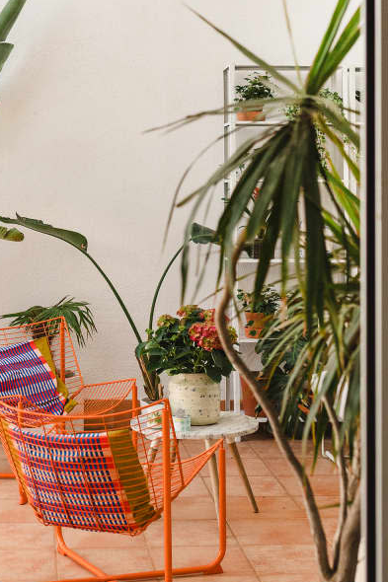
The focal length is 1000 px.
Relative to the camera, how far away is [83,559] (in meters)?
3.89

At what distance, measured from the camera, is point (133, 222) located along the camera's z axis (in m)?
6.28

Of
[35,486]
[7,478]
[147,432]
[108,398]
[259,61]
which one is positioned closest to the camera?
[259,61]

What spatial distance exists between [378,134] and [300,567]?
2780mm

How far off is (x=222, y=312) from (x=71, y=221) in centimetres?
445

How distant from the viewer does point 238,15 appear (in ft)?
20.6

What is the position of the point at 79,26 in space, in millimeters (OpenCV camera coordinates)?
(-715, -1655, 6133)

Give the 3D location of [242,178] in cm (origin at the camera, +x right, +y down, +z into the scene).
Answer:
(8, -20, 175)

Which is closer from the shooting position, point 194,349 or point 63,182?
point 194,349

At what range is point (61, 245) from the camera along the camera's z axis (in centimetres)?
622

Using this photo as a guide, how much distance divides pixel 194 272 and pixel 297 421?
4.22m

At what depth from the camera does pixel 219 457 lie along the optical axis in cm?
391

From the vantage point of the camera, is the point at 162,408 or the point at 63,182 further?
the point at 63,182

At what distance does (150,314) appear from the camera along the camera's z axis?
20.1 feet

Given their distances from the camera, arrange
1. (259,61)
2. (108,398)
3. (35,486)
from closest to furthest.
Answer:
(259,61) < (35,486) < (108,398)

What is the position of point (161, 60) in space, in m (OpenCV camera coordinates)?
(-0.20, -1.45, 6.22)

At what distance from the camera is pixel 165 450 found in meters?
3.38

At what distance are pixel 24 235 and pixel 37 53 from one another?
113 centimetres

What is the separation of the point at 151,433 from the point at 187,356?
34 centimetres

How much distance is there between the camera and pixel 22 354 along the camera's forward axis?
471cm

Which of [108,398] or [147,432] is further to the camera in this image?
[108,398]

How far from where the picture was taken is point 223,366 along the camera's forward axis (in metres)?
4.23

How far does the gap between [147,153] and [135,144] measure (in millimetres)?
93
